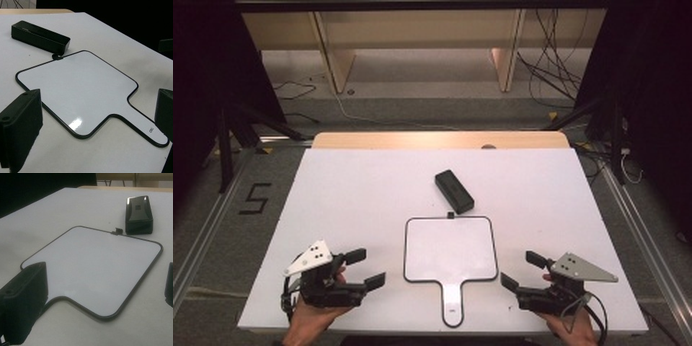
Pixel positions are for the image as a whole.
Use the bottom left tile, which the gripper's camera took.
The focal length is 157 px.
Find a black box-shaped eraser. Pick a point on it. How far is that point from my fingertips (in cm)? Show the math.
Where the fingertips would meet: at (104, 268), depth ≈ 11.2 cm
Black box-shaped eraser: at (138, 214), depth ≈ 30.3 cm
Ahead = object depth - fingertip depth = 30.3 - 11.2 = 19.1 cm
Right of the fingertips ≈ 8.2 cm
Down from the fingertips ≈ -9.4 cm
Straight-line distance = sqrt(ahead^2 + right^2 + down^2) = sqrt(19.1^2 + 8.2^2 + (-9.4)^2) = 22.8 cm
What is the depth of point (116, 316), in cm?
17.7
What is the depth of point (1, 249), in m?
0.35
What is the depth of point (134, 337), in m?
0.16
